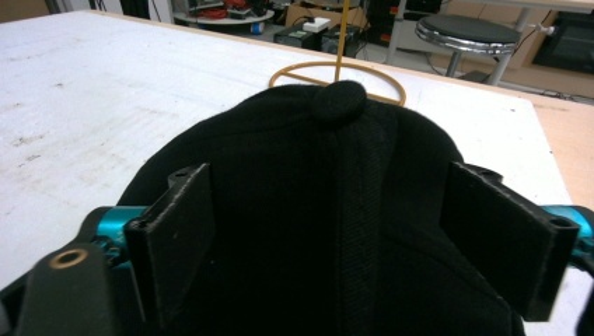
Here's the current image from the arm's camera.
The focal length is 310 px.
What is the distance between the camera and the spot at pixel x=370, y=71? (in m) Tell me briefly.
Maybe 0.41 m.
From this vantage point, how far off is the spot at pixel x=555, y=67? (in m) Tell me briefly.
Close to 2.05 m.
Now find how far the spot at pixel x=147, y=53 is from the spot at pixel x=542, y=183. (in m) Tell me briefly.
My estimate is 0.48 m.
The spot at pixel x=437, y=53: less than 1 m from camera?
No
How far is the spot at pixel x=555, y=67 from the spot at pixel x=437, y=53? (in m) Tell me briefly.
roughly 0.75 m
